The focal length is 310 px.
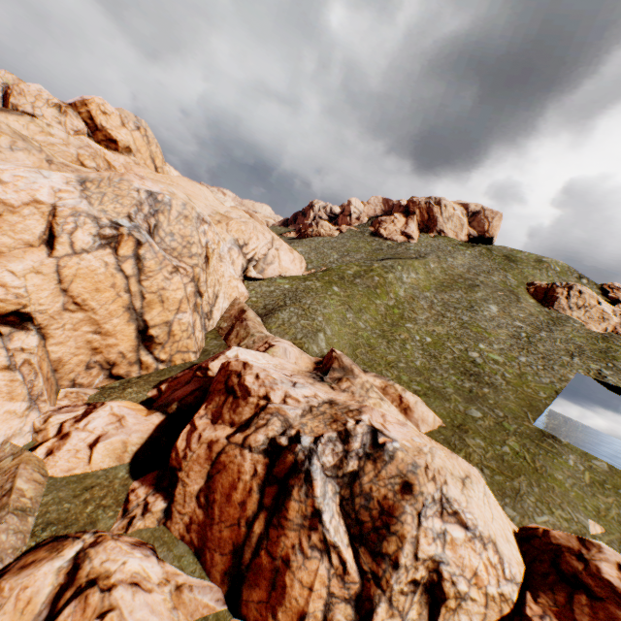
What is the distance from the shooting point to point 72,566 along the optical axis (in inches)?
450

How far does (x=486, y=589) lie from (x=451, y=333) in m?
35.8

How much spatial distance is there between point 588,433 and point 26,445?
41.0 metres

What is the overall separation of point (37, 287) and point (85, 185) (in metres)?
8.41

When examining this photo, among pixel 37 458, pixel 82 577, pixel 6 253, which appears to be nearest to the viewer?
pixel 82 577

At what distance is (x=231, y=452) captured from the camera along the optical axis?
1494cm

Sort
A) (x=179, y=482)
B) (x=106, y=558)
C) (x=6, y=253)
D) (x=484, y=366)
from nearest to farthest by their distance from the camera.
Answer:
(x=106, y=558) → (x=179, y=482) → (x=6, y=253) → (x=484, y=366)

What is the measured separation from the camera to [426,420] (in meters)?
25.3

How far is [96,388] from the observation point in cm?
2328

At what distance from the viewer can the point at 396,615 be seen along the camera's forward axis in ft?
35.9

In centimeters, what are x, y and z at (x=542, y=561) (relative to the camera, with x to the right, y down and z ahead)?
(976, 1053, 1304)

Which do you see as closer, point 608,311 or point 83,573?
point 83,573

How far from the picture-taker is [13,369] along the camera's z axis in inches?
707

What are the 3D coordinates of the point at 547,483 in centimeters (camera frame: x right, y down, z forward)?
(1616, 1180, 2116)

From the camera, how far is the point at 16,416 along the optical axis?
57.1ft

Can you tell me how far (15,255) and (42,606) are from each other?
57.3 feet

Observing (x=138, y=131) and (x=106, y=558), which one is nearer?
(x=106, y=558)

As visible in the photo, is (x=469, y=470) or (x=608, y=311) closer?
(x=469, y=470)

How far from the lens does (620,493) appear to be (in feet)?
69.5

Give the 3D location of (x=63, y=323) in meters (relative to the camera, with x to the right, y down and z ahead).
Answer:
(-16.13, 0.86, 20.28)

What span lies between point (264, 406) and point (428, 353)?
28.1 meters

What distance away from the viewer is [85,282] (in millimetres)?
20641

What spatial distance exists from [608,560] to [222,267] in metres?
35.6
